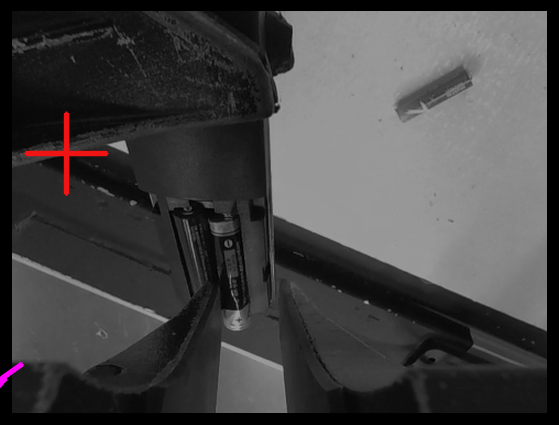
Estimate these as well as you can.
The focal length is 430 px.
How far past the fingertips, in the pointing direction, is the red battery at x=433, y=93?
14.1 centimeters
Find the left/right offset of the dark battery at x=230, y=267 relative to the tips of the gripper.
0.6 centimeters to the left
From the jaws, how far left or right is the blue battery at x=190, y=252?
1.9 centimeters to the left
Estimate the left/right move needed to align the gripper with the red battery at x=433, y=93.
10.6 centimeters to the right
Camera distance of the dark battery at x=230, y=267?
14.0 centimeters
